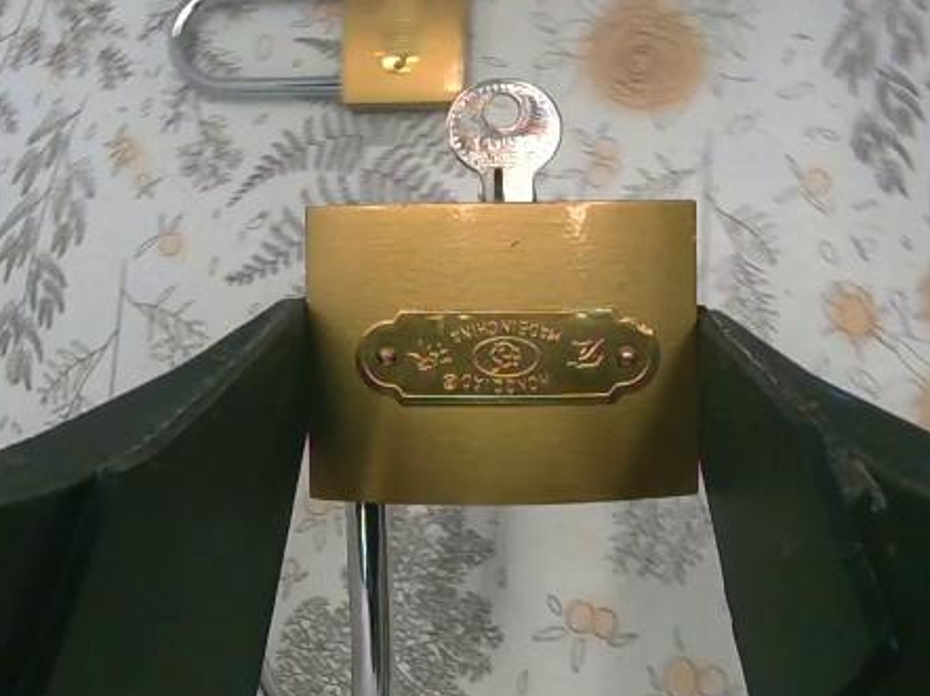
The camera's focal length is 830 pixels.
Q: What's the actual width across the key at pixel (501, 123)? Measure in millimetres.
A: 19 mm.
